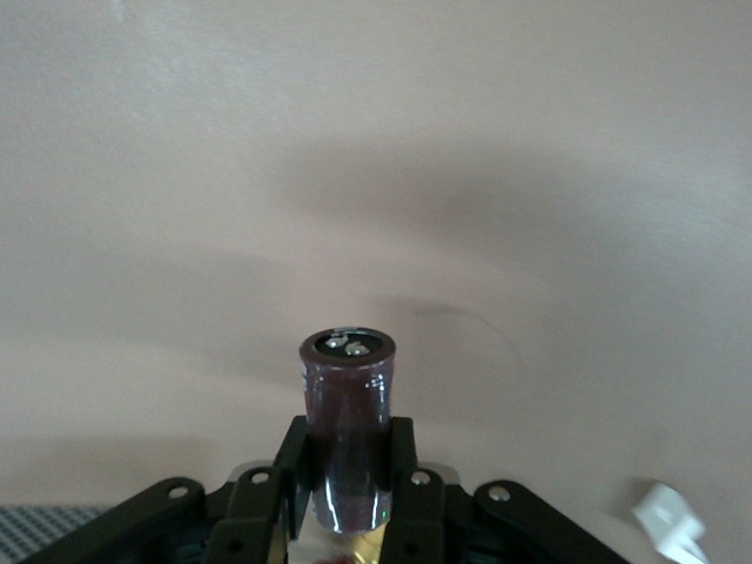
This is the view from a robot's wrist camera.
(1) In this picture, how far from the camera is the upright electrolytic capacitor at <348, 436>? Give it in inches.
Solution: 5.3 in
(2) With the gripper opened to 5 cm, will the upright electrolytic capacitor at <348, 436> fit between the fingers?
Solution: Yes
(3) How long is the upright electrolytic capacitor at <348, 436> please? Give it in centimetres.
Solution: 6.6 cm
